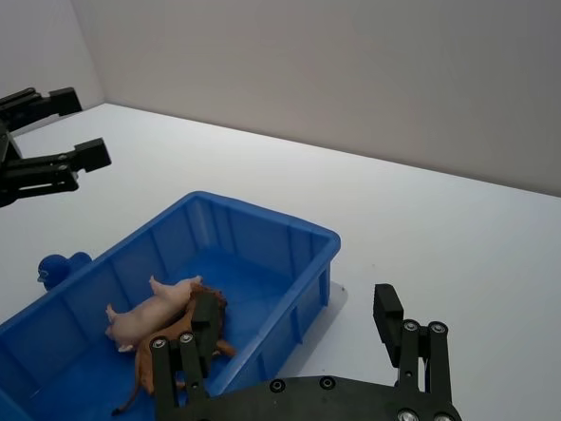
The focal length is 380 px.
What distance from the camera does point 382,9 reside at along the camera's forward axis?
18.02 inches

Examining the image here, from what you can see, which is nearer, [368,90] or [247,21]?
[368,90]

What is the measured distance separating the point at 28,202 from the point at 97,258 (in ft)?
1.00

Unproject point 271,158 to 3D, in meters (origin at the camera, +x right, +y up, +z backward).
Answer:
(-0.014, 0.083, -0.594)

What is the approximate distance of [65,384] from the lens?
0.30m

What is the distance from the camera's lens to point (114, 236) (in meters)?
0.47

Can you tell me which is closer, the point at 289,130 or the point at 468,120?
the point at 468,120

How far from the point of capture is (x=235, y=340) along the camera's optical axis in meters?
0.33

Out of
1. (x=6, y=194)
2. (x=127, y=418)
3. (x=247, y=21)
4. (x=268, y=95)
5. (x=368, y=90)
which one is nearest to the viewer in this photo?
(x=6, y=194)

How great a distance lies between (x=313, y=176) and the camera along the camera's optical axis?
0.54 meters

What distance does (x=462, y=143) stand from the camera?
1.616 feet

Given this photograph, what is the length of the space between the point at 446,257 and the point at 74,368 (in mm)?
364

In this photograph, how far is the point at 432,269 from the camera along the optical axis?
0.38 m

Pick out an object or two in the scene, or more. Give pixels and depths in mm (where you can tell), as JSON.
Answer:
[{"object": "pig", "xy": [149, 312], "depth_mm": 319}, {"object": "lion", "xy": [145, 360]}, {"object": "box", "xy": [269, 224], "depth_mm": 357}]

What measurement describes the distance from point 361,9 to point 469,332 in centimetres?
39.7

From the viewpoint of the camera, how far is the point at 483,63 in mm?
429

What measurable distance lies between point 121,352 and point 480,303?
0.32 meters

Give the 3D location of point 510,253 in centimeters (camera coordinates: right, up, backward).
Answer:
(23.9, -4.4, -38.3)
